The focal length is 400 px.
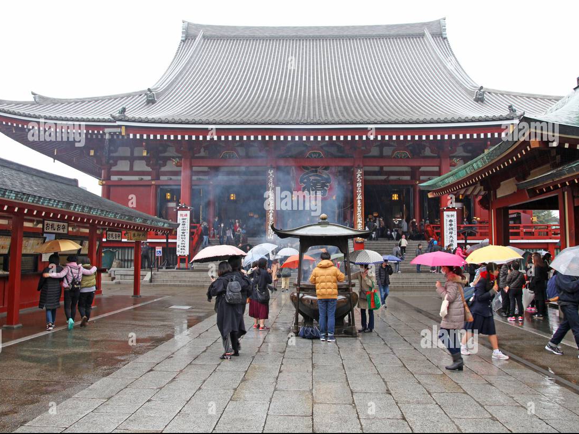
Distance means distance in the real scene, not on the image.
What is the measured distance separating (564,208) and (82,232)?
1300 centimetres

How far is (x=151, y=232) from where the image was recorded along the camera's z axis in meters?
19.5

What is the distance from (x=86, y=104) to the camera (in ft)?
71.2

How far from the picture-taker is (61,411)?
3866mm

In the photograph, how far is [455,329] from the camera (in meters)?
5.28

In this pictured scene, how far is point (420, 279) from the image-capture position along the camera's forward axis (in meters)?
16.6

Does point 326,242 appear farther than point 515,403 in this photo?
Yes

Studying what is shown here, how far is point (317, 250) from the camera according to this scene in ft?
54.4

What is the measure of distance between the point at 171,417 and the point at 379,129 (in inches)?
649

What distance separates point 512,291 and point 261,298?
20.5ft

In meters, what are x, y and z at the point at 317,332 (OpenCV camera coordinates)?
(0.52, 2.16, 7.38)

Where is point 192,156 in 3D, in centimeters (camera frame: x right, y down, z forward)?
(-480, -300, 1996)

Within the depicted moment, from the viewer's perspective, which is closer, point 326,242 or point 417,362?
point 417,362

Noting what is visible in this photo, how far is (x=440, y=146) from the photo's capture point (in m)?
19.6

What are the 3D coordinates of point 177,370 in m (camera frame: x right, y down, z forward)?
(-1.49, 2.06, 5.32)

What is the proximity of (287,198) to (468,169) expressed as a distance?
1196 cm

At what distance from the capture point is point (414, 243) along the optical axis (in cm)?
1977

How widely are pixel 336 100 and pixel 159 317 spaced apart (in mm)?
16303

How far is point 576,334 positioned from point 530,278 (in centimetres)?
525

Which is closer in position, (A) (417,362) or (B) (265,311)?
(A) (417,362)

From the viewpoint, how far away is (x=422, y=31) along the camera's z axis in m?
29.1
